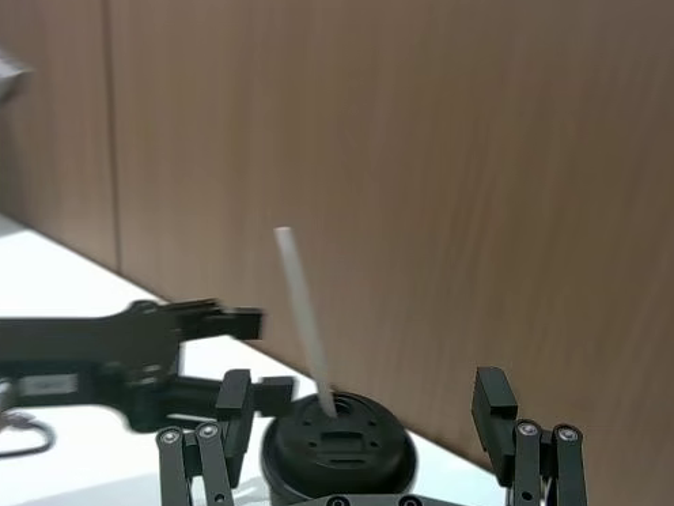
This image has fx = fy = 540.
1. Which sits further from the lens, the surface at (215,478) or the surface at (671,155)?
the surface at (671,155)
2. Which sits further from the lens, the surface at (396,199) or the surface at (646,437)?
the surface at (396,199)
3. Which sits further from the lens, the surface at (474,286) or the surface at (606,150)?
the surface at (474,286)
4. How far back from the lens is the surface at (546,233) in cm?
36.2 cm
